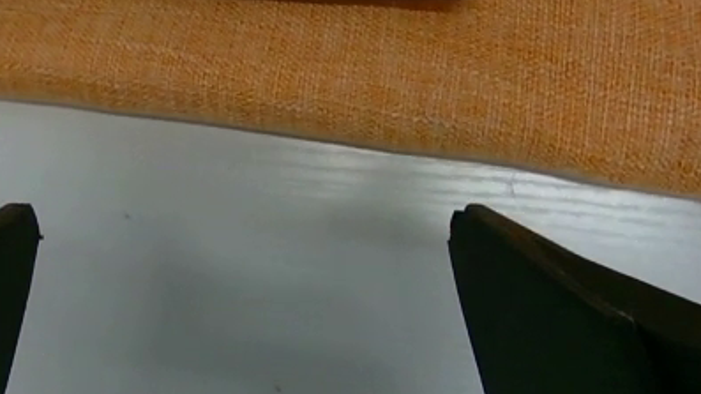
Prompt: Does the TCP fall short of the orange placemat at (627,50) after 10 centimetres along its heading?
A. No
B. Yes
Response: A.

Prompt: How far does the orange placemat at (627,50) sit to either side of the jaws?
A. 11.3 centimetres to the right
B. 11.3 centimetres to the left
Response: A.

